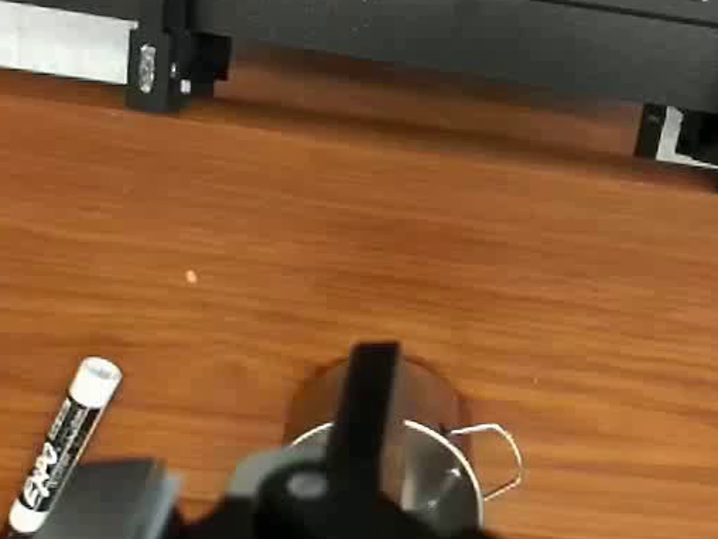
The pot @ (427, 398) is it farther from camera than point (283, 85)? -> no
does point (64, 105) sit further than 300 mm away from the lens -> yes
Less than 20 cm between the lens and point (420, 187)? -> no
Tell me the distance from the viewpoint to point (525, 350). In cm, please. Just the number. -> 47.9
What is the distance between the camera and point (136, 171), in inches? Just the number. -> 18.4
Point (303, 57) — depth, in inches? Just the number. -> 21.3
